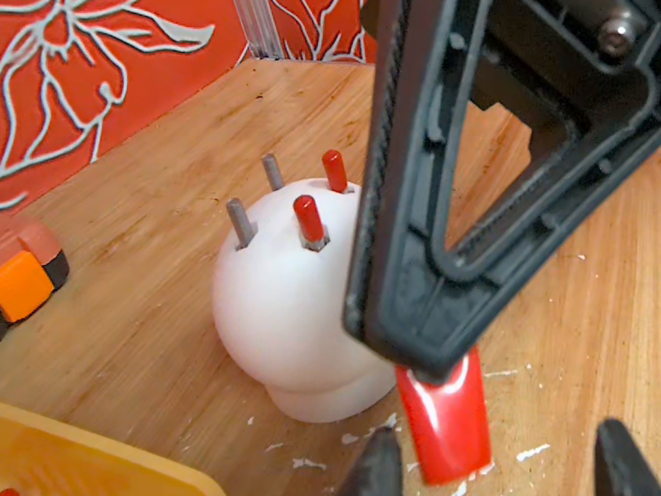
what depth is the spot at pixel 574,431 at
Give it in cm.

30.8 cm

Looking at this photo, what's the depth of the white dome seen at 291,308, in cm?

30.4 cm

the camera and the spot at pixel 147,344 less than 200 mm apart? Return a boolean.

false

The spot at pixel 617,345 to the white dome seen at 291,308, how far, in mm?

205 mm

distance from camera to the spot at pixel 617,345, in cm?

33.5 cm

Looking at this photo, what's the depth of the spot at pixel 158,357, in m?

0.452 m

